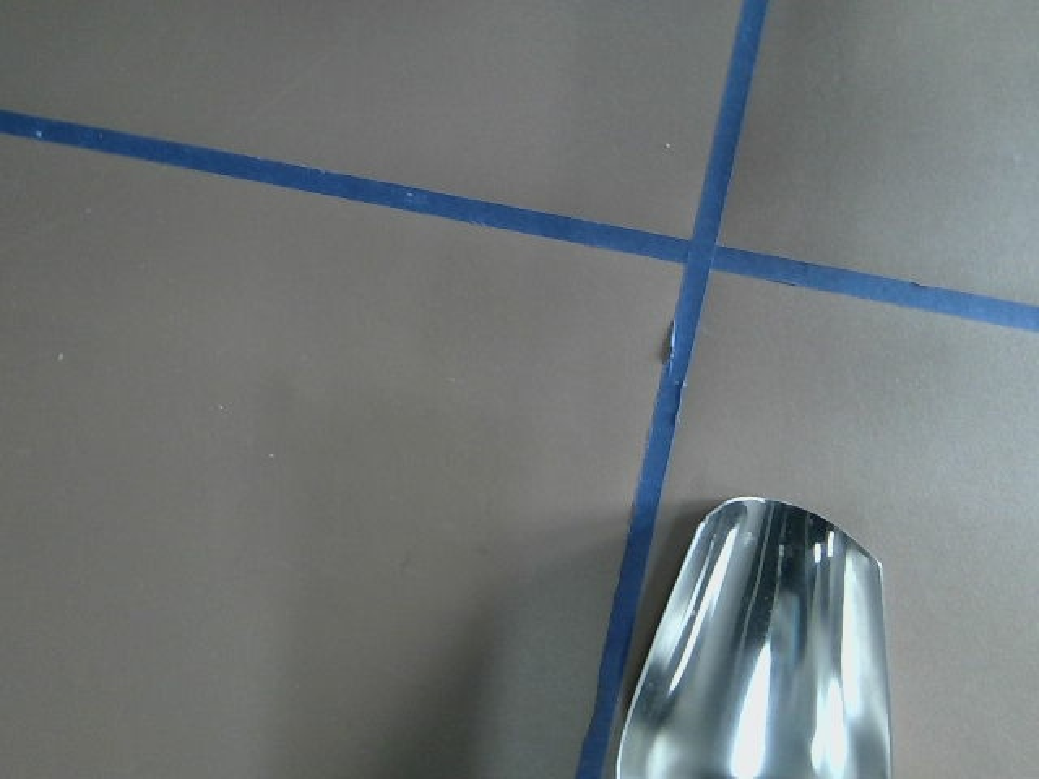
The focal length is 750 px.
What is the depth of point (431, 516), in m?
0.312
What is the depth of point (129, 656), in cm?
31.9
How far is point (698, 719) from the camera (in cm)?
28.3
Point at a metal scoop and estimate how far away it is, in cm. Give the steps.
Position in the image: (763, 685)
Edge pixels: (655, 637), (883, 637)
Span in pixels = 883 - 655 = 228 px
Physical span: about 8.6 cm
Depth = focal length * physical span / span in pixels = 750 * 8.6 / 228 = 28.3 cm
